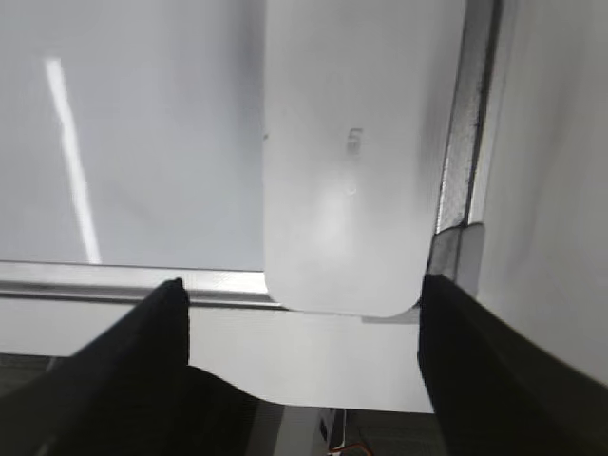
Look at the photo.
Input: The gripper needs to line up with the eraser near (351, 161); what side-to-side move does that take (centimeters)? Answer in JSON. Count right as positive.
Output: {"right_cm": 1.8}
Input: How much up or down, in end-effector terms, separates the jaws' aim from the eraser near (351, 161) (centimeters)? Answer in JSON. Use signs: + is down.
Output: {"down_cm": -2.2}
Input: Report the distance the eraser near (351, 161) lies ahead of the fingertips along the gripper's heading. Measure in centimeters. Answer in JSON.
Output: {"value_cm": 5.3}
